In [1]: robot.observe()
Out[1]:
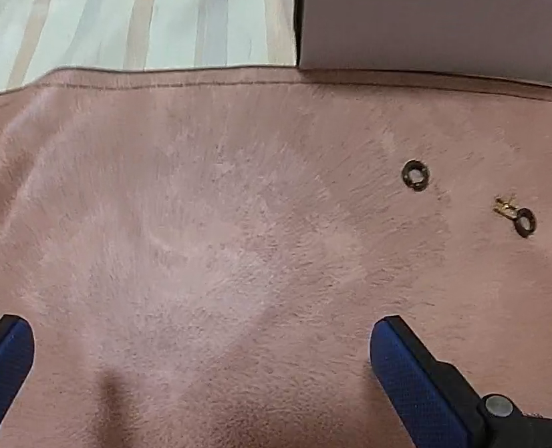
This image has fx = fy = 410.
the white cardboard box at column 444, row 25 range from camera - 17.0 centimeters
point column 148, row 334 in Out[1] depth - 15.3 centimeters
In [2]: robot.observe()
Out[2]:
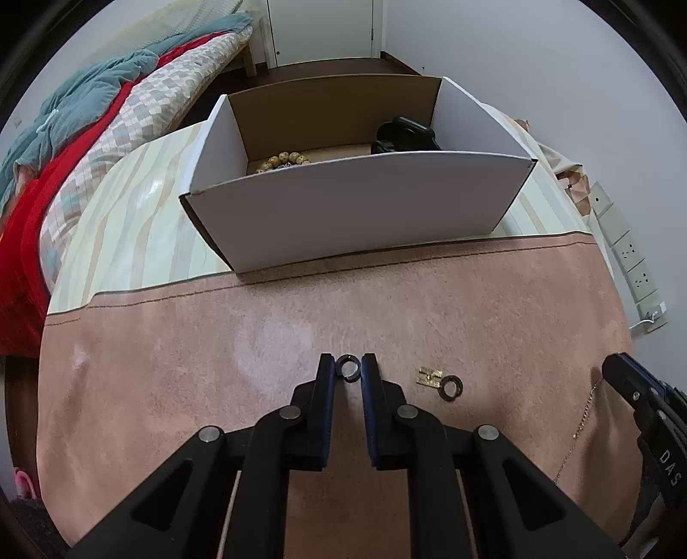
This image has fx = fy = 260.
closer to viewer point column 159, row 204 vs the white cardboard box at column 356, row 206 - the white cardboard box at column 356, row 206
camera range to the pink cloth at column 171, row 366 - 12.6 centimeters
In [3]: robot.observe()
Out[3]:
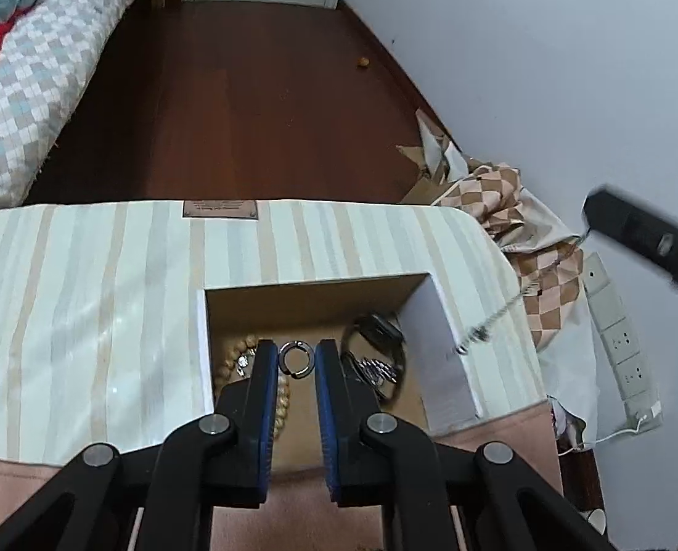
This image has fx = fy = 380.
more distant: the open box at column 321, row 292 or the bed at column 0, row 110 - the bed
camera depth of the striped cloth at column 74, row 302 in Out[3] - 26.0 centimeters
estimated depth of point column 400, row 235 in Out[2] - 14.7 centimeters
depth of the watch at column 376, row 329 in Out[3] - 30.0 centimeters
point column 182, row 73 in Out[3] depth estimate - 117.9 centimeters
